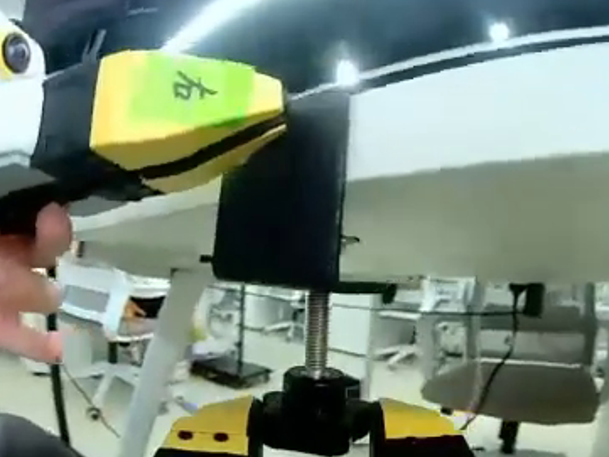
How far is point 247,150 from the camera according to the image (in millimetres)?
101

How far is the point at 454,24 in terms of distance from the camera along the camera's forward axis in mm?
2526

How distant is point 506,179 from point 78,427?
5.027 ft

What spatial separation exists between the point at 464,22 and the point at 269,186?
3.274m

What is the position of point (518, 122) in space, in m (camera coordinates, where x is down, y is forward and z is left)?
(-0.021, 0.060, -0.043)

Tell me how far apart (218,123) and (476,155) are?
0.194 feet

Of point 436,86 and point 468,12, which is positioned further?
point 468,12

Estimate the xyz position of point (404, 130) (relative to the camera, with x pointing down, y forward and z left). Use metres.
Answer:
(-0.023, 0.078, -0.023)

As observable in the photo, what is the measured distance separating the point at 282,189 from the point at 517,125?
61 millimetres

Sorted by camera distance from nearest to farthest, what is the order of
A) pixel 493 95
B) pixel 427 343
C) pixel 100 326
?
pixel 493 95
pixel 427 343
pixel 100 326

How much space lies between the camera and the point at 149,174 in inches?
3.46

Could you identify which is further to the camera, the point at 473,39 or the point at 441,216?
the point at 473,39

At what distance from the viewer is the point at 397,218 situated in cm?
11.7

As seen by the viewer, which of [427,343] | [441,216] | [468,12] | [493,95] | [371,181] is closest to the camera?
[493,95]

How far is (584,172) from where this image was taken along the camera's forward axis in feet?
0.187

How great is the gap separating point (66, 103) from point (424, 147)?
0.084 metres

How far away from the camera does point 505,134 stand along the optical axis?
62 mm

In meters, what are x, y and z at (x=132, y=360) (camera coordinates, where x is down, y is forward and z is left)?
(0.605, 1.428, 0.800)

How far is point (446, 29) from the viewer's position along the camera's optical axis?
103.08 inches

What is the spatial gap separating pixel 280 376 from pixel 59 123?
2.162 meters

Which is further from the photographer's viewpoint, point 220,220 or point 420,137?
point 220,220

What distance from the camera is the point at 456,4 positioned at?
2.296 m

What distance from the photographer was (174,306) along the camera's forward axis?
62.2cm
